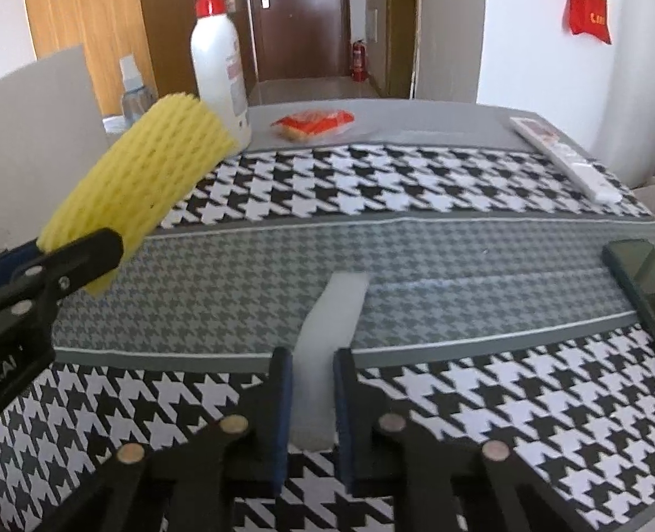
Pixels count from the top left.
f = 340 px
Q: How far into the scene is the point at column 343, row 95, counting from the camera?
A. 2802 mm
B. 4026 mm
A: A
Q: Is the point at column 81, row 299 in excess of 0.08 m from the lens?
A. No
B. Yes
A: B
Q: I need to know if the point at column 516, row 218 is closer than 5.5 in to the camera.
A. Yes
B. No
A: B
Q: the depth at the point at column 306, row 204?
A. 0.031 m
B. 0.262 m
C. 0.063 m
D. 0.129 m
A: B
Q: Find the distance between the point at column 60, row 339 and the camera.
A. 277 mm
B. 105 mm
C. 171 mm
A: C
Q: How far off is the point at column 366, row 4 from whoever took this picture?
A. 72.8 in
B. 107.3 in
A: B
